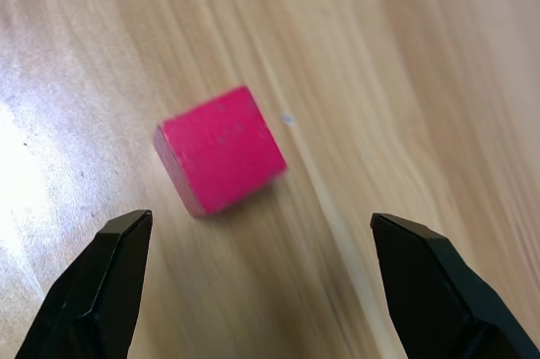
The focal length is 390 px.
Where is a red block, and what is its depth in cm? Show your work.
Location: (220, 154)
Edge pixels: (196, 107), (242, 198)
Size in pixels = √((242 - 196)² + (198 - 107)²) = 102 px
Physical size ≈ 3.8 cm
Distance from the camera = focal length × physical size / size in pixels = 390 × 3.8 / 102 = 14.5 cm
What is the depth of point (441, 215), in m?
0.213
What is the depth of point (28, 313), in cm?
16.3
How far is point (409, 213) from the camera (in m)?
0.210
